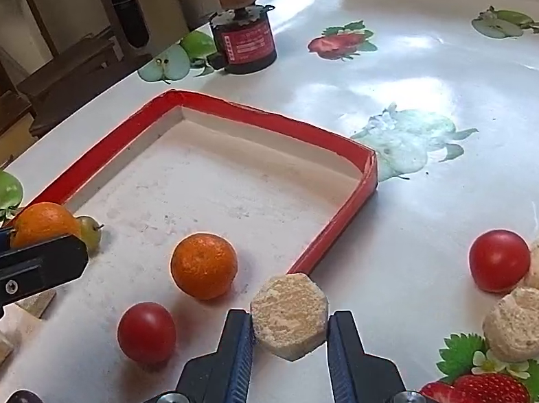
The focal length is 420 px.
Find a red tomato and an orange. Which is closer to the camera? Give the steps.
Red tomato: at (498, 254), depth ≈ 19.1 cm
Orange: at (204, 260), depth ≈ 21.6 cm
Comparison: 19.1 < 21.6
Closer: red tomato
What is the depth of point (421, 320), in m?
0.204
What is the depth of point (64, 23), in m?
1.778
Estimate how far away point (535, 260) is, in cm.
18.7
